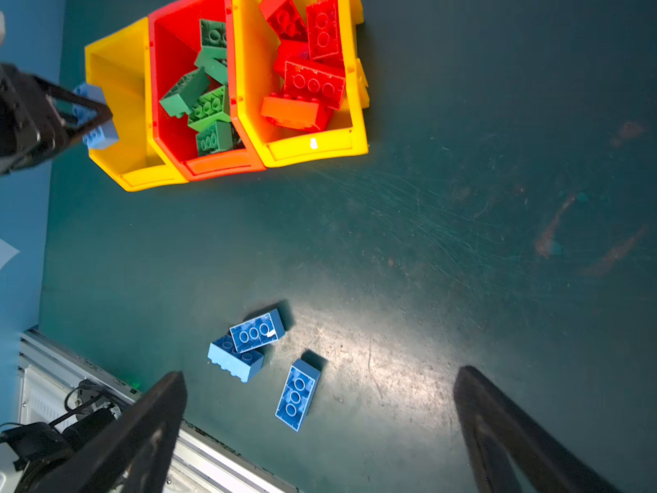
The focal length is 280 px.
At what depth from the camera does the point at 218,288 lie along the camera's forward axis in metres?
0.379

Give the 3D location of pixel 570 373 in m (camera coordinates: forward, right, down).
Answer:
(0.263, 0.209, 0.102)

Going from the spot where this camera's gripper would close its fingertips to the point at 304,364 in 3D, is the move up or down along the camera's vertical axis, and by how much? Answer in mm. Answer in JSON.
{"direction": "down", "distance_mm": 84}

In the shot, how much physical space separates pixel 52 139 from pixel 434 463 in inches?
18.16

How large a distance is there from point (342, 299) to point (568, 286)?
0.672ft

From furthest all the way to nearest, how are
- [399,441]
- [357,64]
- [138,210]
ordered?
1. [138,210]
2. [399,441]
3. [357,64]

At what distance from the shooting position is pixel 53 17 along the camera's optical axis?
0.463 m

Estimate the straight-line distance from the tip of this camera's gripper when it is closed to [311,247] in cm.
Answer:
24.1

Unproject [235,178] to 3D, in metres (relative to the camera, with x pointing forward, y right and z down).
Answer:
(0.361, -0.126, -0.087)

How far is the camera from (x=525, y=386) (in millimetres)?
274

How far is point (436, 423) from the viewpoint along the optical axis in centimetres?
30.1

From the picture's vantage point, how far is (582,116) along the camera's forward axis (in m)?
0.248

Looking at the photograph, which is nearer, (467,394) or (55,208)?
(467,394)

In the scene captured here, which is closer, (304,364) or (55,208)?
(304,364)

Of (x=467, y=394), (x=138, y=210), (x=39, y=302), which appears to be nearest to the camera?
(x=467, y=394)

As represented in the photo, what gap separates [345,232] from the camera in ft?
1.045

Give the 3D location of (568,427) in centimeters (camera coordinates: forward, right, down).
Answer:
(26.7, 20.8, 14.7)

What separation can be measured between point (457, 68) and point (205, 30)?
0.281 m

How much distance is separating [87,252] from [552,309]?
2.185 ft

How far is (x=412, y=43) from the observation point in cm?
28.4

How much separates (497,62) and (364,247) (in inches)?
8.17

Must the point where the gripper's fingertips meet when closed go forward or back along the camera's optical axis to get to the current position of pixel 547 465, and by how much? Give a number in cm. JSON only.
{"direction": "back", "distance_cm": 3.1}

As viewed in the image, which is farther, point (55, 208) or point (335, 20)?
point (55, 208)

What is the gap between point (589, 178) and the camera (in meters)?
0.249

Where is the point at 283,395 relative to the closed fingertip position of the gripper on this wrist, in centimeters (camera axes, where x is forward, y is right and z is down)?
(23.5, -4.6, 11.7)

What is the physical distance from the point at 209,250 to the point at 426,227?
284 mm

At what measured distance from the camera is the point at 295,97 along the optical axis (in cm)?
27.2
